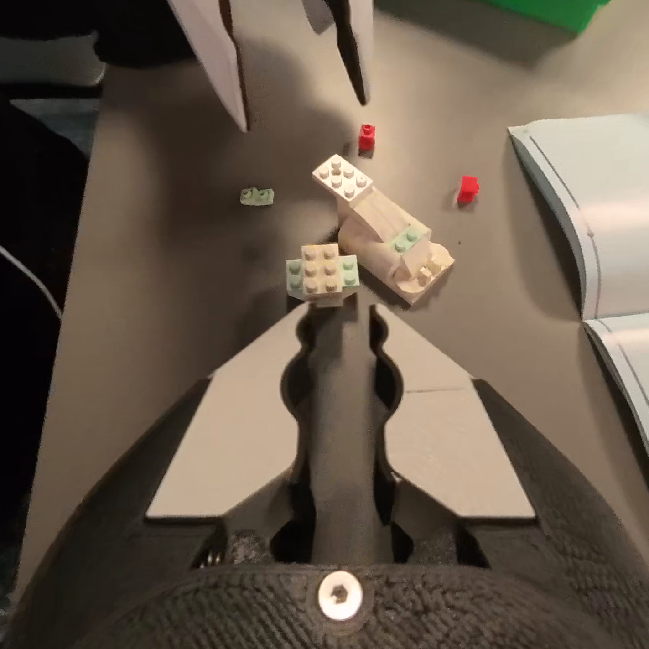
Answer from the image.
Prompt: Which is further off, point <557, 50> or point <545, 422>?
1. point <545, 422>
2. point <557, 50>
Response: 2

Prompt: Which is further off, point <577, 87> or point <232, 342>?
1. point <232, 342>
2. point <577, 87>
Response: 2

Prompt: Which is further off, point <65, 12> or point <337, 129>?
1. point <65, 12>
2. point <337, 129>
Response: 1

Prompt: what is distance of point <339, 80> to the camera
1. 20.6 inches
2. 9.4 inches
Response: 2

